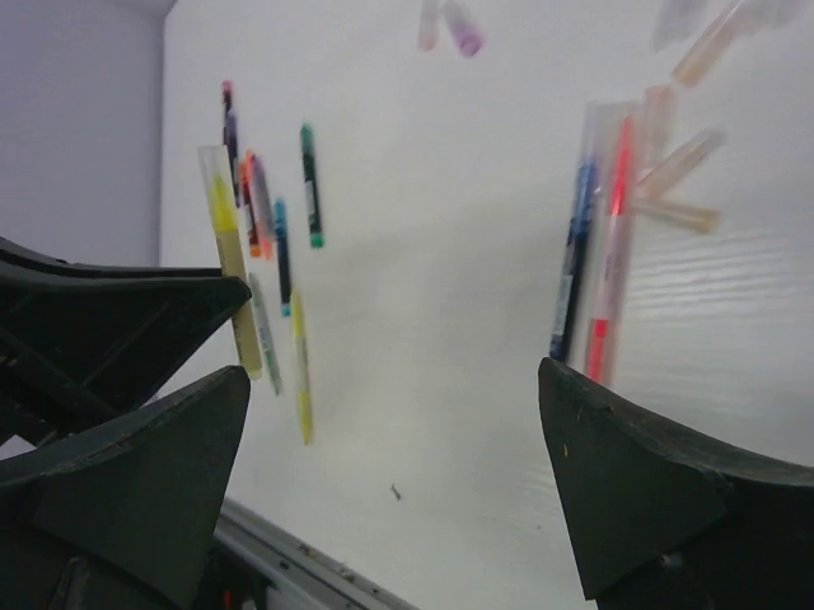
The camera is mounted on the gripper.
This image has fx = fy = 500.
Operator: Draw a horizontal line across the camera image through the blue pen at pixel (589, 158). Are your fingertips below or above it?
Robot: below
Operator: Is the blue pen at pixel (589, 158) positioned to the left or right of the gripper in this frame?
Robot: right
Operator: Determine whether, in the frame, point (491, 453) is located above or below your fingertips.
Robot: below
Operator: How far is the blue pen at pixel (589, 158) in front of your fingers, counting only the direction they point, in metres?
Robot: 0.134 m
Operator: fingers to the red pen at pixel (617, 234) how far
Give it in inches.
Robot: 5.6 in
